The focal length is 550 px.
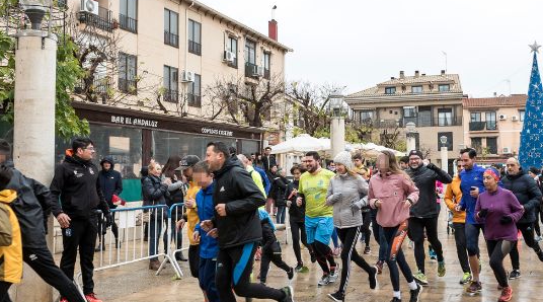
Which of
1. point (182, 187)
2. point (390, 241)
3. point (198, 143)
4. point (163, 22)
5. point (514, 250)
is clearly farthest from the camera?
point (163, 22)

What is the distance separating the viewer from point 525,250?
1074 cm

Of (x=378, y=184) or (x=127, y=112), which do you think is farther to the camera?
(x=127, y=112)

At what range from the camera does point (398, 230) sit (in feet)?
20.9

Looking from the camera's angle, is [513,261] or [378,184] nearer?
[378,184]

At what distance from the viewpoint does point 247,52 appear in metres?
37.6

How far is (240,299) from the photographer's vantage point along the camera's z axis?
698cm

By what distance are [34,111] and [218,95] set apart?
2421 cm

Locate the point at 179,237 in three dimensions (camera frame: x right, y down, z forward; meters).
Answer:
(-1.59, 1.52, 9.79)

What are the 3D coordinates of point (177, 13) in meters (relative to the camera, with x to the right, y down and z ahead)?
(-5.12, -7.56, 31.26)

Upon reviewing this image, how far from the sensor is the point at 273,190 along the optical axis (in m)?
12.6

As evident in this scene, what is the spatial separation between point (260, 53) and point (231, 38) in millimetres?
4218

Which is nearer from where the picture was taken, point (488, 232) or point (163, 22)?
point (488, 232)

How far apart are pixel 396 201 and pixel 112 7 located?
76.9 feet

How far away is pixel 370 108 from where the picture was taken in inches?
2319

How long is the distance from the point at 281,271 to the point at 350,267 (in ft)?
8.36

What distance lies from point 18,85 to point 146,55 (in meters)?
23.4

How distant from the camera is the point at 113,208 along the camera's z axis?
32.2 ft

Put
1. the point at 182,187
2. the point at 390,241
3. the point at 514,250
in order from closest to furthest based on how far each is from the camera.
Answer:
the point at 390,241
the point at 514,250
the point at 182,187

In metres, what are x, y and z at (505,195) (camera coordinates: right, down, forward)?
(2.86, 0.54, 6.52)

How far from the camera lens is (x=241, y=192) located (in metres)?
4.95

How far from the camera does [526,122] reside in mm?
13973

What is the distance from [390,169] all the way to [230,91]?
22282mm
